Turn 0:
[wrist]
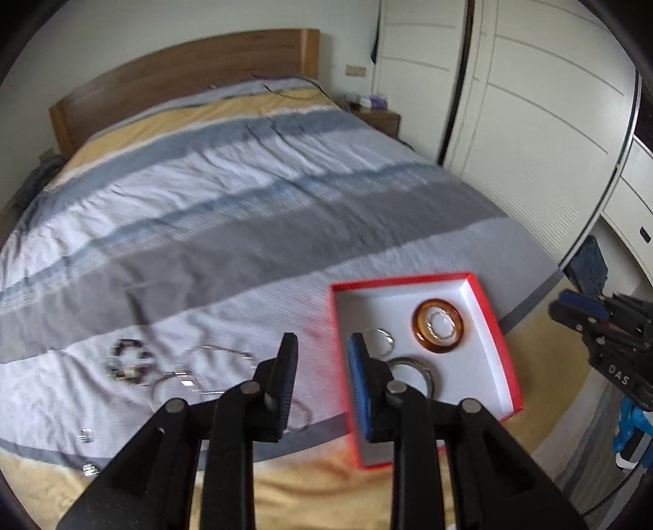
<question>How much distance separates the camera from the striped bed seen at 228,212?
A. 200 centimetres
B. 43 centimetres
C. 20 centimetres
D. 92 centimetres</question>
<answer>B</answer>
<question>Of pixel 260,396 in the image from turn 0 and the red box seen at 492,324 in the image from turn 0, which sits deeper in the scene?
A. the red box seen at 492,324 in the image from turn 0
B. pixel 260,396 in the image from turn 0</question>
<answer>A</answer>
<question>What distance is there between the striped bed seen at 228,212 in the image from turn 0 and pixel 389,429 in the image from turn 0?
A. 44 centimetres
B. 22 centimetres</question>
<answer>A</answer>
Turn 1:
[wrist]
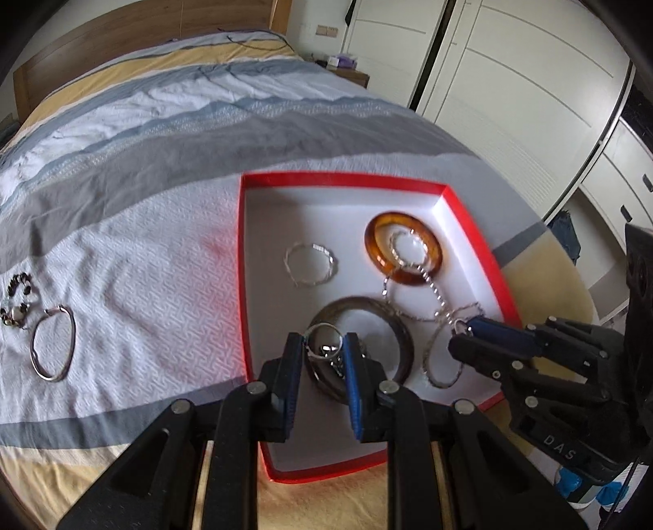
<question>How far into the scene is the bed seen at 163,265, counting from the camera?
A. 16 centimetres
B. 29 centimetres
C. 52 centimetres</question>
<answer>A</answer>
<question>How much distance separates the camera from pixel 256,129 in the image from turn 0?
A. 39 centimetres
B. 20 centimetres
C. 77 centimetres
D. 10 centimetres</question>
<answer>C</answer>
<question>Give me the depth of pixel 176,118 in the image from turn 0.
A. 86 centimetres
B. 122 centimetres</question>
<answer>A</answer>
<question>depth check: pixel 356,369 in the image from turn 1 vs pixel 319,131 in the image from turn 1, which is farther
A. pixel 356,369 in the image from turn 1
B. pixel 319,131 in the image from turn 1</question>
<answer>B</answer>
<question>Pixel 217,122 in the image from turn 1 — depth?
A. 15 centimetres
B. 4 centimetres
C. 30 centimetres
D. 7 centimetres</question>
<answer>C</answer>
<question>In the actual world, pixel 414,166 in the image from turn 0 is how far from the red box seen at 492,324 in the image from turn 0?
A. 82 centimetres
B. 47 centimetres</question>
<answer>B</answer>
